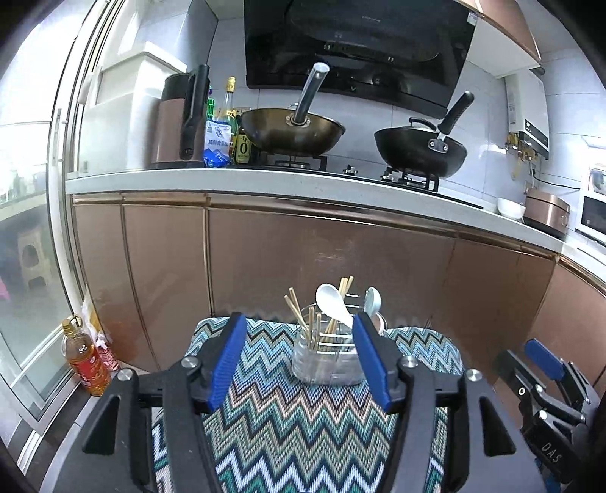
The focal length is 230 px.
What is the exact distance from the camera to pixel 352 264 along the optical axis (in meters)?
0.486

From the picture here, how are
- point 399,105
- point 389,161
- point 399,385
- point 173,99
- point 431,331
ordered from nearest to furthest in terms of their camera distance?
1. point 399,385
2. point 173,99
3. point 431,331
4. point 389,161
5. point 399,105

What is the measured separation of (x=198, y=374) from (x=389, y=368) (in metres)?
0.069

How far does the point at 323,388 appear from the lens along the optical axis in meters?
0.366

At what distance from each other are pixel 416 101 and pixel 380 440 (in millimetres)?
1148

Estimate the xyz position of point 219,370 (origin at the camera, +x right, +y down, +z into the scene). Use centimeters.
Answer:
(-3.0, 4.2, 7.4)

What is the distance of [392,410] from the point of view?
61 mm

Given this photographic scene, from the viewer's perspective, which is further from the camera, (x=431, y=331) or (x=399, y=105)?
(x=399, y=105)

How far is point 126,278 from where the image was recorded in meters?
0.529

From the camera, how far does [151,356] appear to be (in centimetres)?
64.0

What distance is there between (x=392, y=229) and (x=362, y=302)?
18.2 centimetres

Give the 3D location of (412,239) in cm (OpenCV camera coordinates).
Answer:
(24.3, -3.5, 46.0)

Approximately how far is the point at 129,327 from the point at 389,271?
0.808 meters

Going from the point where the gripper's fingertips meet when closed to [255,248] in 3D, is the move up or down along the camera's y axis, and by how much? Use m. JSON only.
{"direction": "up", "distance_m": 0.048}

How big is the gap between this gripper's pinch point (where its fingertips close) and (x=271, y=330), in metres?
0.407

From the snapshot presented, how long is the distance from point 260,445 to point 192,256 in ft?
1.352

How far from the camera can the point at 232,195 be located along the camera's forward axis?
442mm

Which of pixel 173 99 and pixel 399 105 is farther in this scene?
pixel 399 105

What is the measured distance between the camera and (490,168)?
0.880 metres

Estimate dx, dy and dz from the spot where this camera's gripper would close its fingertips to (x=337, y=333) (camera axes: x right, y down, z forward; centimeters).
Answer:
(6.3, 9.9, 24.6)

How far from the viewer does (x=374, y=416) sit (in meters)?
0.306

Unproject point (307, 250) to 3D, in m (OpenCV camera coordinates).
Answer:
(0.015, -0.010, 0.479)

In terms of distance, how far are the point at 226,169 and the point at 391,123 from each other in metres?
0.825

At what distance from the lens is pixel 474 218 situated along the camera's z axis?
423mm

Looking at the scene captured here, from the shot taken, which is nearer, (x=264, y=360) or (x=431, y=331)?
(x=264, y=360)

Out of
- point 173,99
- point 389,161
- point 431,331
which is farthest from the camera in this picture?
point 389,161

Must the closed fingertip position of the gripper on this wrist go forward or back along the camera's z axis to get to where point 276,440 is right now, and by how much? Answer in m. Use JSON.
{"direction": "forward", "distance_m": 0.130}
